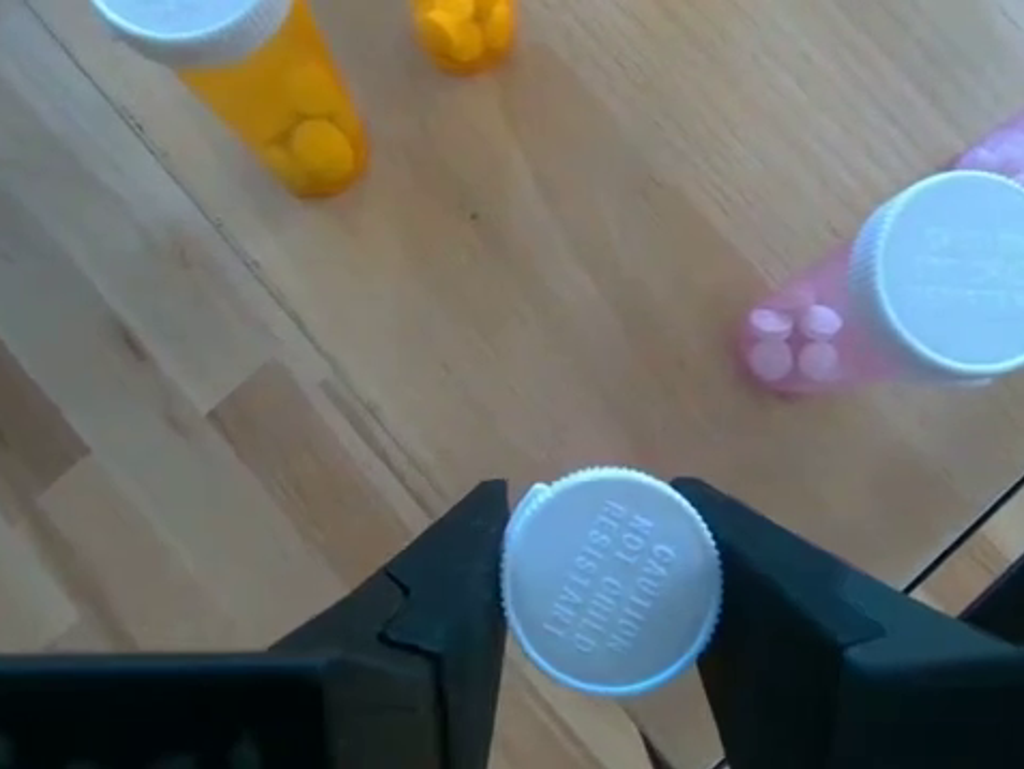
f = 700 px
If this camera image were flipped horizontally once, which side of the pink bottle at [934, 303] would the white cap at [610, 550] be on: right or left? right
To shift a digital zoom from framing the pink bottle at [934, 303] to framing the orange bottle at [243, 46], which horizontal direction must the view pan in the image, left or right? left
To wedge a folded napkin into the gap between the orange bottle at [243, 46] and the white cap at [610, 550], which side of the orange bottle at [243, 46] should it go against, from the camera's view: left or right? right
Suppose the image is a map with north at the top. Is the pink bottle at [934, 303] north of the orange bottle at [243, 46]? no
Sweeping upward from the bottom border of the picture, would the orange bottle at [243, 46] be reached before the white cap at [610, 550]? no
